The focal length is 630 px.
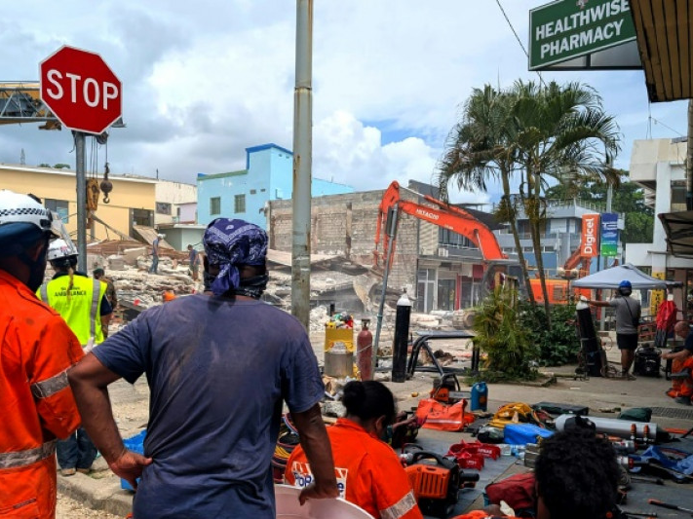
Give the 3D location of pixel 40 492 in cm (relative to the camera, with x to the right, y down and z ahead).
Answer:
(-106, 81, 226)

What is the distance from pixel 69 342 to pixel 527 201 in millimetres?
11694

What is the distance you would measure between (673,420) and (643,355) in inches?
182

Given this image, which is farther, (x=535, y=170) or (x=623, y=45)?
(x=535, y=170)

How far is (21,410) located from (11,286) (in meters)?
0.45

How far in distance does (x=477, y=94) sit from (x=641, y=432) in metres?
9.09

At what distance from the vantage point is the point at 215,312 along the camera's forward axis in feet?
6.73

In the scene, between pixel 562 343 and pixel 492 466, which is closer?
pixel 492 466

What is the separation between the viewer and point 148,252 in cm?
3211

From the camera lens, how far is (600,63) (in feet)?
22.2

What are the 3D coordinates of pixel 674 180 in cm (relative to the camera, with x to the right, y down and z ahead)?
(1426, -343, 2675)

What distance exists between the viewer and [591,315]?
11037 millimetres

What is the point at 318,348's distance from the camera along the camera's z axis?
17870 mm

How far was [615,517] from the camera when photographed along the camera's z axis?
8.01ft

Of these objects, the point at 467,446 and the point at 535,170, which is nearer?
the point at 467,446

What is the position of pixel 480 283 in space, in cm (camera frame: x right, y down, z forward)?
(825, 151, 3869)

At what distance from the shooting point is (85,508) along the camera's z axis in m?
4.70

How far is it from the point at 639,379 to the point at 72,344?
11.0 meters

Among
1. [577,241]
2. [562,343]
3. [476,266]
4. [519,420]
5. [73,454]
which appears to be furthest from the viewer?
[577,241]

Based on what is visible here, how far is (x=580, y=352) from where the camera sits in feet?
38.2

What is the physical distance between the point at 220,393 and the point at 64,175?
39.8 meters

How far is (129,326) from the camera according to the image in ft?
6.78

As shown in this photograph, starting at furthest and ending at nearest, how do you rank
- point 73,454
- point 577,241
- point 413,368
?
point 577,241, point 413,368, point 73,454
